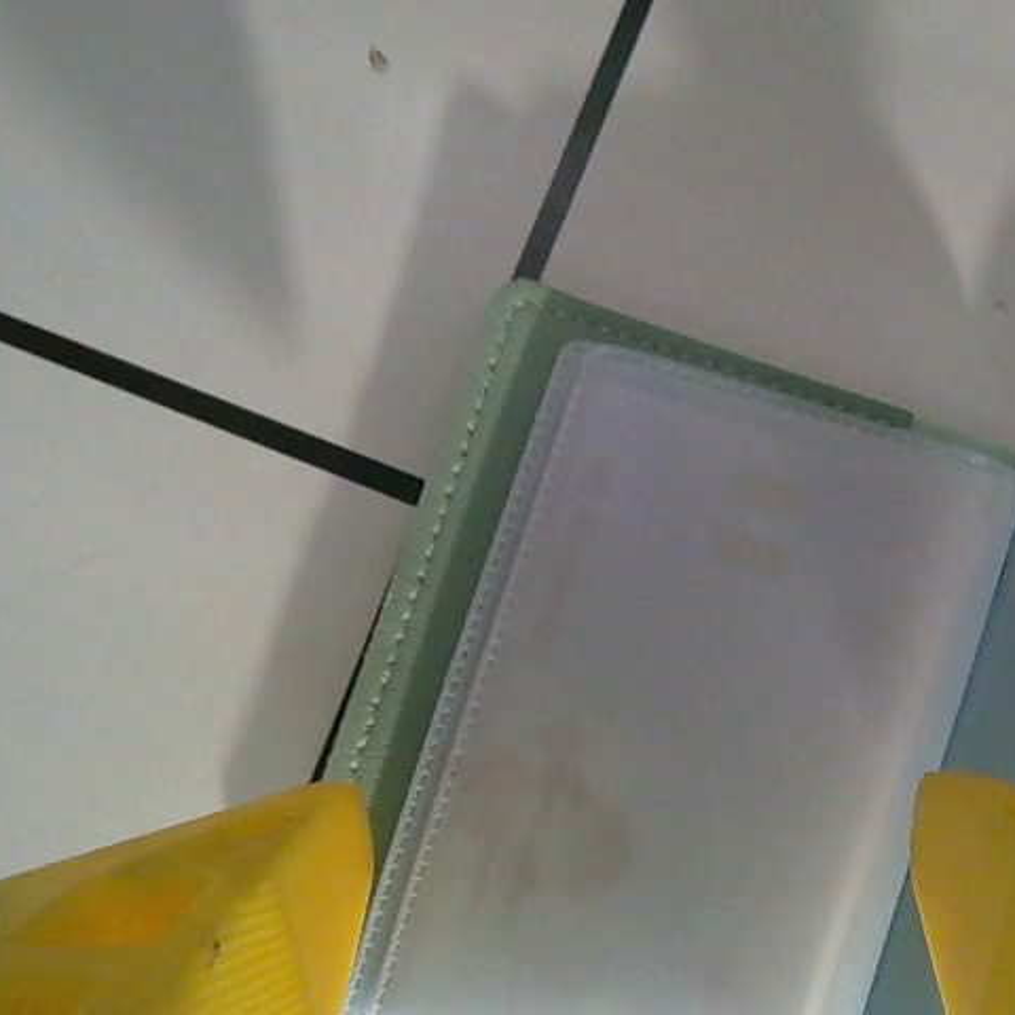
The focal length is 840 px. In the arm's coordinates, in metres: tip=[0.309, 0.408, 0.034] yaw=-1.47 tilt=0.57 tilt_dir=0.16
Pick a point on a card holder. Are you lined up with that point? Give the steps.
Card holder: pixel (705, 722)
Spot straight below the gripper: (642, 784)
Error right in the picture ≈ 0.009 m
Error up in the picture ≈ 0.008 m
Picture right, in the arm's axes = (cos(yaw), sin(yaw)) = (cos(-1.47), sin(-1.47)) = (0.101, -0.995)
Picture up, in the arm's axes = (-sin(yaw), cos(yaw)) = (0.995, 0.101)
Move = error right × picture right + error up × picture up = 0.009 × (0.101, -0.995) + 0.008 × (0.995, 0.101) = (0.009, -0.008) m
Target = tip + move = (0.309, 0.408) + (0.009, -0.008) = (0.318, 0.400) m
Length of the move = √(0.009² + (-0.008)²) = 0.012 m
Lined up (within 0.02 m)? 0.012 < 0.02, so yes
